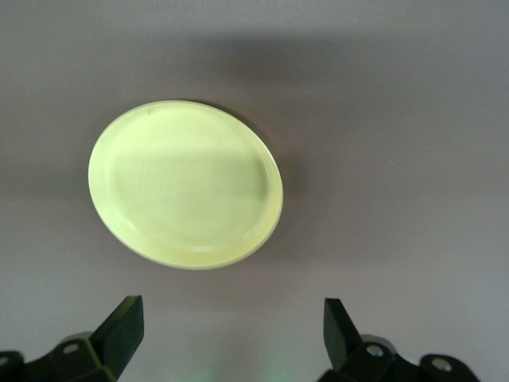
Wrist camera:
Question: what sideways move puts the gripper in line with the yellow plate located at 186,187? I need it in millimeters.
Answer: 58 left

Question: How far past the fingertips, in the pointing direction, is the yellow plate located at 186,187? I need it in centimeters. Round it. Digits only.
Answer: 15

